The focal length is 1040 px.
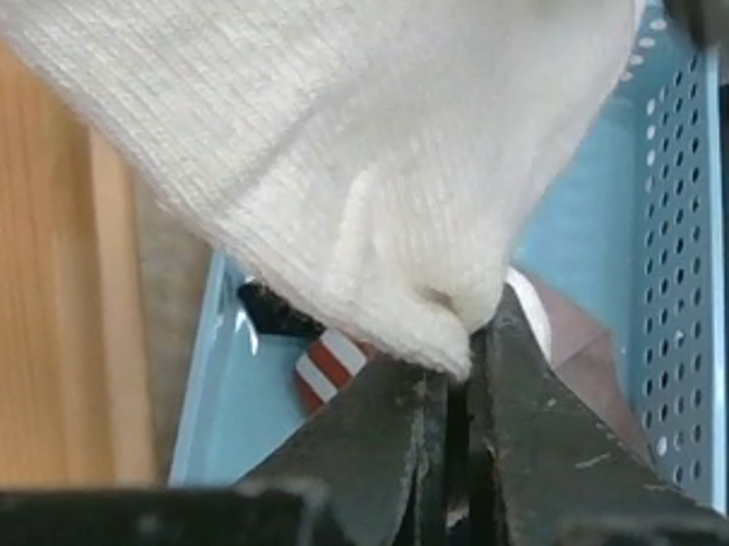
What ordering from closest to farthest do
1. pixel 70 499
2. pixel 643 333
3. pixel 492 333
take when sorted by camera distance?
pixel 70 499
pixel 492 333
pixel 643 333

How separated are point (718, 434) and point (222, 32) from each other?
369mm

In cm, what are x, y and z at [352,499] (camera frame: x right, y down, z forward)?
(-0.1, 1.6, 7.8)

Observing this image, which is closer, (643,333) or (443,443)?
(443,443)

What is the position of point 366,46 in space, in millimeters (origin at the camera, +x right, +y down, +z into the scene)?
(0, -21, 95)

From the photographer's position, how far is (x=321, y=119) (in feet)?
0.310

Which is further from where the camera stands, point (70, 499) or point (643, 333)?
point (643, 333)

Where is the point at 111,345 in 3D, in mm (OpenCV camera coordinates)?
(-98, 27, 424)

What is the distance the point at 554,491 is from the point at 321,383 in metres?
0.379

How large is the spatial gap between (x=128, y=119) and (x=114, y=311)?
0.352 m

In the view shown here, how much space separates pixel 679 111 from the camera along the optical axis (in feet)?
1.606

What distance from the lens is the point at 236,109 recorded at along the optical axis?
9.0 centimetres

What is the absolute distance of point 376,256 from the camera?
0.341 feet

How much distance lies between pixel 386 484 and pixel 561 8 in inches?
2.54

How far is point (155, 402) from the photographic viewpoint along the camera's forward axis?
0.424 meters

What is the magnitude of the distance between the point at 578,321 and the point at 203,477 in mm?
177

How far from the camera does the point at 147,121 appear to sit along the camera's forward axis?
87mm

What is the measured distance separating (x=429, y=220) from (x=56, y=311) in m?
0.392

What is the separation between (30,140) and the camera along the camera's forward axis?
49.5 centimetres

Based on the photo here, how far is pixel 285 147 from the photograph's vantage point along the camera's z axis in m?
0.093

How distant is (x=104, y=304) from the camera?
42.9cm

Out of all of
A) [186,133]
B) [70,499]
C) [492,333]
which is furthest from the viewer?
[492,333]

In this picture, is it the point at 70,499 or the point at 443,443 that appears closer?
the point at 70,499
